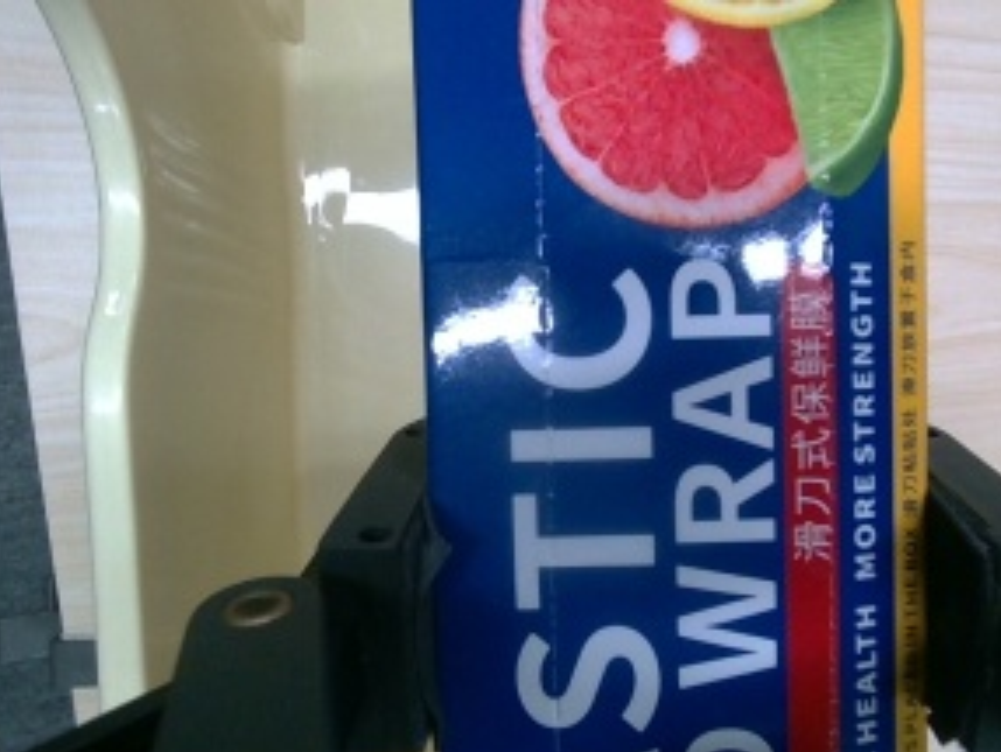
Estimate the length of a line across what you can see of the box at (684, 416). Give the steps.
Physical span ≈ 5.2 cm
Endpoints: (433, 420), (923, 414)
Span in pixels = √((923 − 433)² + (420 − 414)²) = 490 px
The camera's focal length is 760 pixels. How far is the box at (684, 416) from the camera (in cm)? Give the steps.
Depth = focal length × physical span / span in pixels = 760 × 5.2 / 490 = 8.1 cm
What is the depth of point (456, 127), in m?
0.08
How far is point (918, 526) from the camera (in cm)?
8.2
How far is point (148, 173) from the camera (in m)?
0.19
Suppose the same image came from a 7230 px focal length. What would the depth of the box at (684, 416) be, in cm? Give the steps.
Depth = focal length × physical span / span in pixels = 7230 × 5.2 / 490 = 76.7 cm
